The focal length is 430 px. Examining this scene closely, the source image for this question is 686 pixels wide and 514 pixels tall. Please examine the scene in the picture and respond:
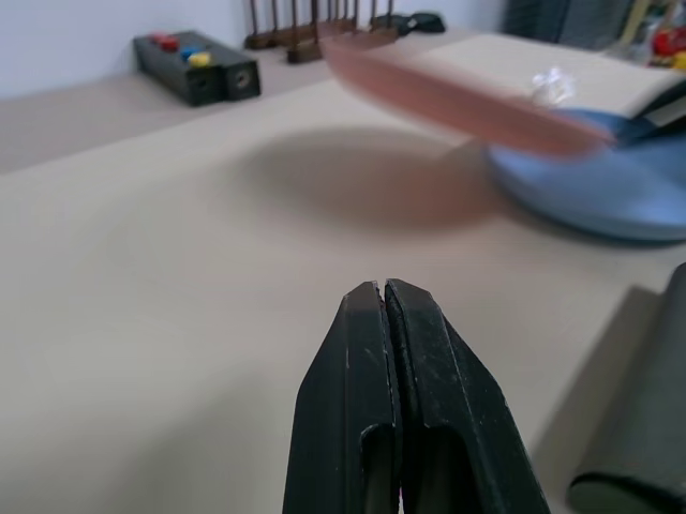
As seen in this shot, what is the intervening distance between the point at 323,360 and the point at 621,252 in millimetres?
262

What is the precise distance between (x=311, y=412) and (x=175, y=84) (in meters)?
0.495

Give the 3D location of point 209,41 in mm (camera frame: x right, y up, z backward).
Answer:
(-166, 271, -517)

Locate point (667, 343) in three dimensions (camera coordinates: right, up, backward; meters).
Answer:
(0.133, -0.034, -0.172)

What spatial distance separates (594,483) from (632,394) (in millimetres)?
41

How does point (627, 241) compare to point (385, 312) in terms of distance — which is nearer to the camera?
point (385, 312)

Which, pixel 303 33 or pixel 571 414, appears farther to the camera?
pixel 303 33

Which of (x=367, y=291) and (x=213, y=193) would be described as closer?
(x=367, y=291)

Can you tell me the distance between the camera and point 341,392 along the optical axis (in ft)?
0.204

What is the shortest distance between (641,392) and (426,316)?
13.0 centimetres

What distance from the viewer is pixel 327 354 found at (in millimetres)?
70

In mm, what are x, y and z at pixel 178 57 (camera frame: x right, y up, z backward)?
(-184, 227, -466)

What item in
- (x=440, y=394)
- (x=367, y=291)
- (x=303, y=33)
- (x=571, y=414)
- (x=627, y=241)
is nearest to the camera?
(x=440, y=394)

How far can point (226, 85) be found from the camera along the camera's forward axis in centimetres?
45.5

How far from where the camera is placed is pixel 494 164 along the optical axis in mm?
312

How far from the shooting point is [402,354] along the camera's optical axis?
0.069 m

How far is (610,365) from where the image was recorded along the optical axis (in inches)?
7.70

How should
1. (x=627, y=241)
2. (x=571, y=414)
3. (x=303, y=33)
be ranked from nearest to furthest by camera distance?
(x=571, y=414) < (x=627, y=241) < (x=303, y=33)

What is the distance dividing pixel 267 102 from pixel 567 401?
0.412m

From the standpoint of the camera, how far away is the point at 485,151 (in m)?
0.358

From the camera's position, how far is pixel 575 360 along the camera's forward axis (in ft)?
0.648

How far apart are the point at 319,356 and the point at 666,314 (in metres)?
0.188

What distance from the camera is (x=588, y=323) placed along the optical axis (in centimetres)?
21.5
